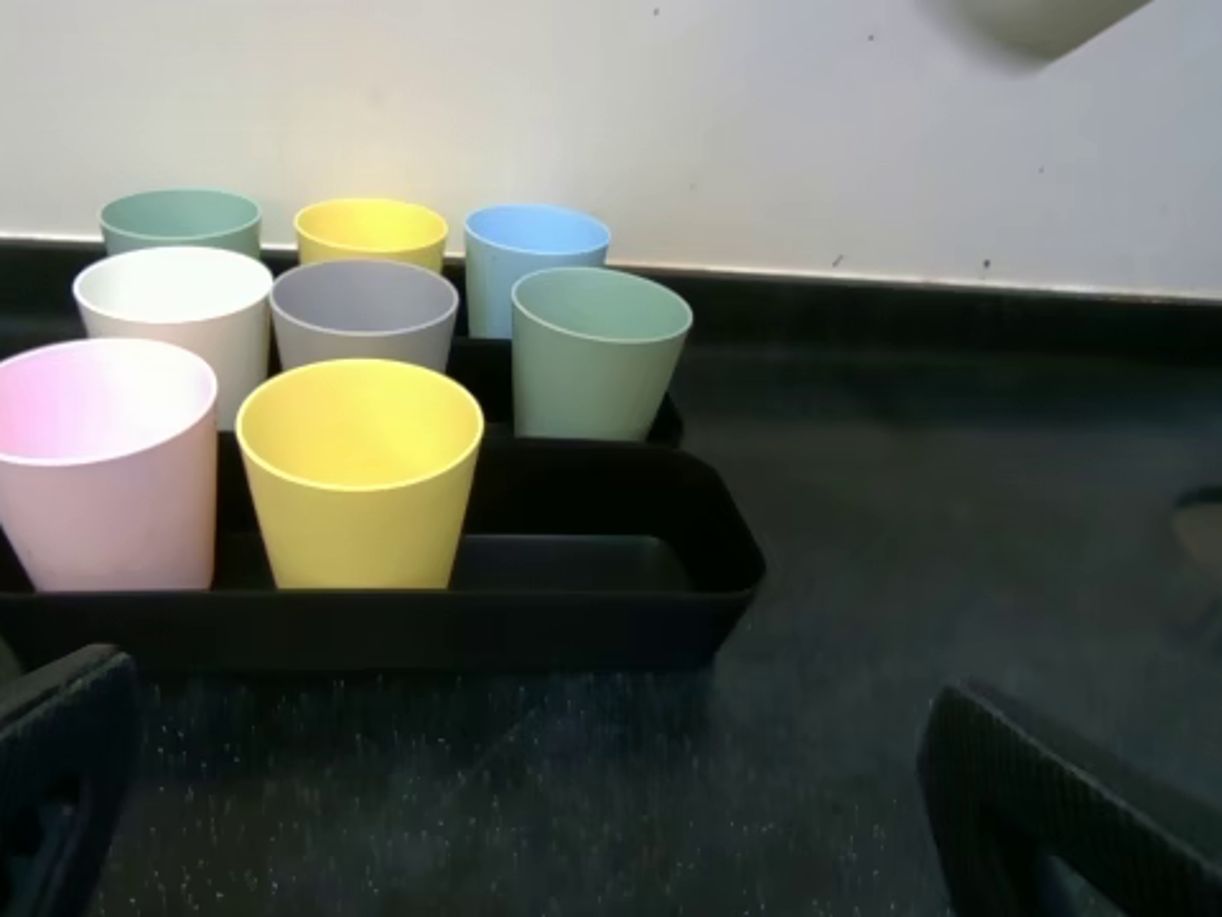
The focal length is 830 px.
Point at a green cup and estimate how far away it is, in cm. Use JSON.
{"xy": [612, 360], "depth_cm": 34.6}
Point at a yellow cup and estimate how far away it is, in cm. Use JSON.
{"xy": [357, 429], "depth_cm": 30.6}
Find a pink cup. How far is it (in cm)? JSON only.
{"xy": [85, 431], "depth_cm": 29.0}
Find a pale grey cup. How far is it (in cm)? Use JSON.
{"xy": [357, 306], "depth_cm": 38.5}
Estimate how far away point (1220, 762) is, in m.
0.288
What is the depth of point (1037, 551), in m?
0.392
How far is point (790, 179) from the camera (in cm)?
50.7
